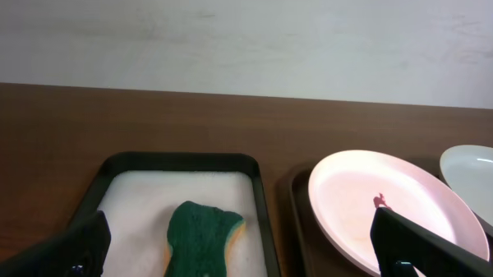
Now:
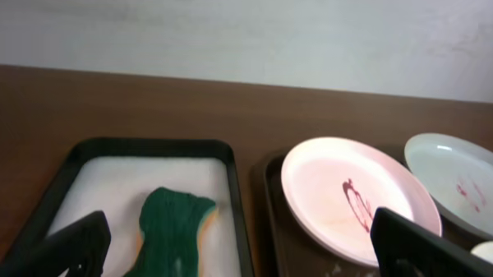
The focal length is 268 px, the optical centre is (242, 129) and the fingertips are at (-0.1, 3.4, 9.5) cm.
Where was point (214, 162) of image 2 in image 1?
[240, 176]
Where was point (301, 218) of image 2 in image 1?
[330, 234]
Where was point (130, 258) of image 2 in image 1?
[158, 272]
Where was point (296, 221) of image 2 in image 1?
[325, 237]
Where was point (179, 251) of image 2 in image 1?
[207, 266]
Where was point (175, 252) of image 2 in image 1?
[202, 267]
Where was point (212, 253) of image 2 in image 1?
[240, 269]
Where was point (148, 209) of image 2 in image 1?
[175, 223]
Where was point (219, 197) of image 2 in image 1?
[246, 212]
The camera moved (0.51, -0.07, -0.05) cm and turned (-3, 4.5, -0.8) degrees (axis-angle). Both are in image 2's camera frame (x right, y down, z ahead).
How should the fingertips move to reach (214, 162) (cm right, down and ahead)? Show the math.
Match in image 1: (240, 176)
Lens distortion: small
With the camera's turn undone = (240, 176) rotated by (3, -4.5, 0.8) degrees = (218, 162)
Parallax in x = 218 - 214 = 4 px, too small to triangulate
Depth ≈ 35.6 cm
Right of the camera = (x - centre x) × depth / focal length = (214 - 242) × 35.6 / 268 = -3.7 cm
Down from the camera = (y - centre y) × depth / focal length = (162 - 129) × 35.6 / 268 = 4.4 cm
Offset = (right, down, depth) - fingertips = (-3.7, 4.4, 35.6) - (-0.1, 3.4, 9.5) = (-3.6, 1.0, 26.1) cm
Between the fingers? no
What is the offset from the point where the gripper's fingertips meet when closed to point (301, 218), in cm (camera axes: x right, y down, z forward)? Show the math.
Match in image 1: (330, 234)
Lens distortion: small
With the camera's turn undone = (330, 234) rotated by (3, -4.5, 0.8) degrees = (305, 217)
Parallax in x = 305 - 301 = 4 px, too small to triangulate
Depth ≈ 28.7 cm
Right of the camera = (x - centre x) × depth / focal length = (301 - 242) × 28.7 / 268 = 6.3 cm
Down from the camera = (y - centre y) × depth / focal length = (218 - 129) × 28.7 / 268 = 9.5 cm
Offset = (right, down, depth) - fingertips = (6.3, 9.5, 28.7) - (-0.1, 3.4, 9.5) = (6.4, 6.1, 19.2) cm
Between the fingers? no
